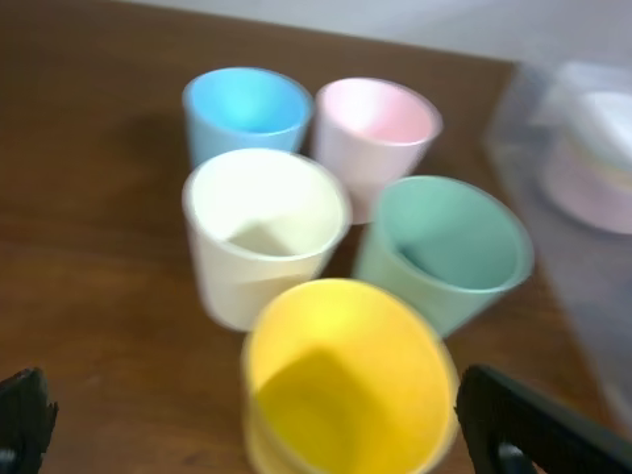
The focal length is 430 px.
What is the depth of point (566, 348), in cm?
27.1
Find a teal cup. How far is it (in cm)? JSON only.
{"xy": [445, 250], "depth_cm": 25.6}
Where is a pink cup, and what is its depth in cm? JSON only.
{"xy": [375, 125], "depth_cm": 31.1}
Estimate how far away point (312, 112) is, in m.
0.422
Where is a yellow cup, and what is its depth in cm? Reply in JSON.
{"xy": [349, 375], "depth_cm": 20.9}
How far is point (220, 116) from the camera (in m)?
0.294
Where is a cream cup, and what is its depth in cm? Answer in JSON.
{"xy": [265, 229], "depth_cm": 26.0}
